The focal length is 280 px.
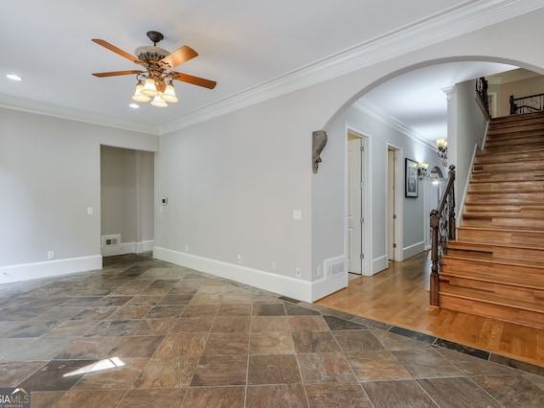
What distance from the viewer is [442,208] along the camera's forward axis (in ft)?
11.8

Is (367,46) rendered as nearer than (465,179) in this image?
Yes

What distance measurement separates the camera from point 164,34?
2.67 meters

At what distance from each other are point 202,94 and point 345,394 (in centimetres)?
406

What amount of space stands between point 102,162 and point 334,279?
227 inches

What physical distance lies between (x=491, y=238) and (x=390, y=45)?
2.93 m

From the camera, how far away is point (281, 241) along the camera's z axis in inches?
149

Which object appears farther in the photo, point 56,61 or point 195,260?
point 195,260

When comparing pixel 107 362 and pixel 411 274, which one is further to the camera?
pixel 411 274

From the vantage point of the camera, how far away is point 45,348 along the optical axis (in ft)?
7.96

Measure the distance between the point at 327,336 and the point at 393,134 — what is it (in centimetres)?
441

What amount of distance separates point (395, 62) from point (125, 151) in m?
6.26

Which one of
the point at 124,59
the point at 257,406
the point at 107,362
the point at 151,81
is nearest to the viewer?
the point at 257,406

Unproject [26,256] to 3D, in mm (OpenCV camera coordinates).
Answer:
(-3997, 850, 4554)

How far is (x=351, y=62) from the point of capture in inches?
119

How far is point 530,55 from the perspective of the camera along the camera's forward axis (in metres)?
2.05

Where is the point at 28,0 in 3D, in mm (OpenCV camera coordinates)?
(-1945, -1625, 2233)

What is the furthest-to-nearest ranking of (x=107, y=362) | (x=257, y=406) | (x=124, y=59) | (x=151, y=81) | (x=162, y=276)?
1. (x=162, y=276)
2. (x=124, y=59)
3. (x=151, y=81)
4. (x=107, y=362)
5. (x=257, y=406)

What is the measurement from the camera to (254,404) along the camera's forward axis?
5.73 ft

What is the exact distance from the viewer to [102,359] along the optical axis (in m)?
2.25

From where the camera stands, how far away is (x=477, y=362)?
215 centimetres

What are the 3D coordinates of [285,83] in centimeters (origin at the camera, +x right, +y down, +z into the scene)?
(19, -159, 365)

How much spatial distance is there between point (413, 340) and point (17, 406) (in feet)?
9.85
